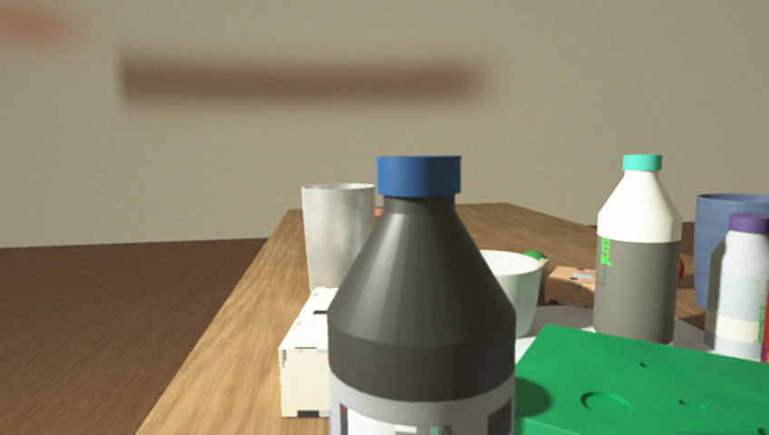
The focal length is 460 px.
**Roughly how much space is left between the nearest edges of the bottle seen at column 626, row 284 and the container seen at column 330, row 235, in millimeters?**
243 millimeters.

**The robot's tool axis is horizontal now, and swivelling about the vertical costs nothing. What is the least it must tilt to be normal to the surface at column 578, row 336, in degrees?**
90°.

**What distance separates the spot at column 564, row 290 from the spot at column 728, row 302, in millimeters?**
168 millimeters.

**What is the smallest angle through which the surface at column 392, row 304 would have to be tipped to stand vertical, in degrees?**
31°.

